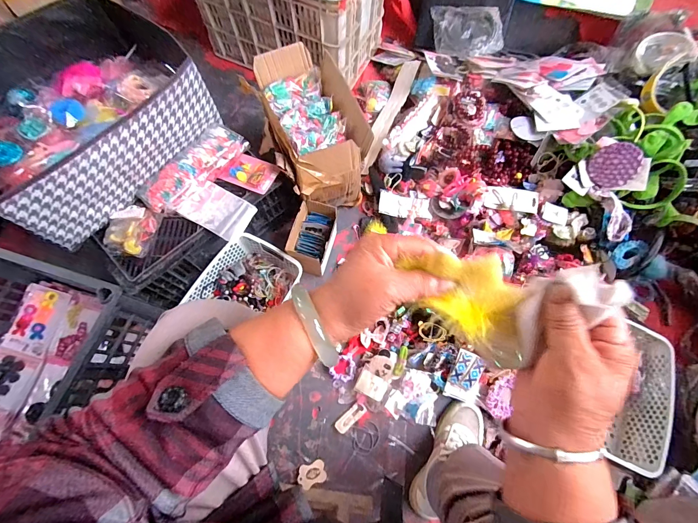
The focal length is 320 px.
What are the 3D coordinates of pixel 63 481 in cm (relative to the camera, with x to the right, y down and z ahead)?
(-17.1, 13.2, 19.3)

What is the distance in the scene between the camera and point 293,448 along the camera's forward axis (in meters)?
0.701

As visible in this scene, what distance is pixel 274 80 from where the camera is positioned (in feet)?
2.515

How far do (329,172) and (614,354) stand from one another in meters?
0.589

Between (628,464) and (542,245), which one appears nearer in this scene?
(628,464)

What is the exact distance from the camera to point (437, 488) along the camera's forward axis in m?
0.575

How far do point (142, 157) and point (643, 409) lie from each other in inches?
45.94

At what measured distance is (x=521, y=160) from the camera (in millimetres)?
873

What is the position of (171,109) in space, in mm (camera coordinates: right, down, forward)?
(-323, -277, 589)

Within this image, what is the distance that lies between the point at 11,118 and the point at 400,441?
3.323ft

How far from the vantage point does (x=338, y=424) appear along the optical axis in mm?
708

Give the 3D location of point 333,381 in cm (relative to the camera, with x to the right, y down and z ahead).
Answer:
(-3.7, 28.1, 74.4)

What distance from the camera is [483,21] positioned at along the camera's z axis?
963 millimetres

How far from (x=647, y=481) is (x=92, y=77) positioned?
1363mm

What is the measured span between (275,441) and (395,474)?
0.270 meters

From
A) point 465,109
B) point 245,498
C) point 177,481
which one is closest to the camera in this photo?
point 177,481

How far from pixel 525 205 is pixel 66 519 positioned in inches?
36.72

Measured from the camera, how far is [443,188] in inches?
34.00

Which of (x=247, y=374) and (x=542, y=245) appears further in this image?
(x=542, y=245)

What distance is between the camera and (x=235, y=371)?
23.4 cm

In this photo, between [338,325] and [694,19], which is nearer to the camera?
[338,325]

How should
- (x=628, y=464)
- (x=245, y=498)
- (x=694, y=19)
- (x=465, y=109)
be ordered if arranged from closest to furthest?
(x=245, y=498) < (x=628, y=464) < (x=465, y=109) < (x=694, y=19)

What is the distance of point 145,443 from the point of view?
22.2 cm
